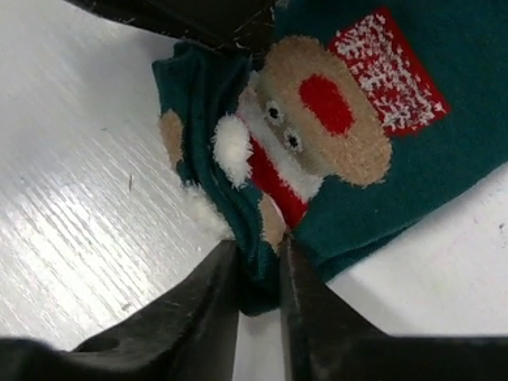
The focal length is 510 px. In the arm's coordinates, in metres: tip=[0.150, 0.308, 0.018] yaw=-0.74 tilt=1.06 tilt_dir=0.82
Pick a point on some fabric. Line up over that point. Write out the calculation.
Fabric: at (489, 28)
Going straight down, the gripper lands at: (258, 251)
Offset right in the image ≈ 0.075 m
Offset up in the image ≈ 0.072 m
Image right, in the arm's axes = (cos(yaw), sin(yaw)) = (cos(-0.74), sin(-0.74)) = (0.738, -0.674)
Image up, in the arm's axes = (-sin(yaw), cos(yaw)) = (0.674, 0.738)
Move = offset right · image right + offset up · image up = 0.075 · (0.738, -0.674) + 0.072 · (0.674, 0.738) = (0.104, 0.003) m
Goal = tip + move = (0.150, 0.308) + (0.104, 0.003) = (0.254, 0.311) m
Length of the move = √(0.104² + 0.003²) = 0.104 m
Lined up already (within 0.02 m)? 0.104 ≥ 0.02, so no
